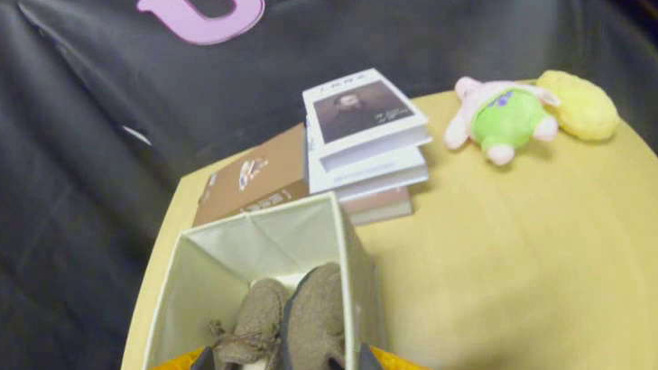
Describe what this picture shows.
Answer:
A camera looks down at a yellowish tabletop holding an open pale box with greyish-brown objects inside, a stack of books, a brown box-like item and some soft toys, with dark sheeting behind.
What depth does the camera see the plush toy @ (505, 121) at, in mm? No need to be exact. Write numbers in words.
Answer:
four hundred millimetres
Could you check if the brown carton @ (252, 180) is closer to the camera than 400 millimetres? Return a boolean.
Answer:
false
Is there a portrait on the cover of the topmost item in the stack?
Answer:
Yes, the cover shows a portrait of a person.
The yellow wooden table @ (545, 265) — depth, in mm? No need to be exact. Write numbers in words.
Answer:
two hundred ninety-seven millimetres
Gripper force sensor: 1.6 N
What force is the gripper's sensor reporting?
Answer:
The gripper's force sensor reports 1.6 N.
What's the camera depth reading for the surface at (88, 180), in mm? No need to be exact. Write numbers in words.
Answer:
six hundred twenty-seven millimetres
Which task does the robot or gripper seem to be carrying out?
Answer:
It seems to be putting a greyish-brown item into an open box or taking one out.
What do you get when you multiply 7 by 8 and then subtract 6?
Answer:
Fifty
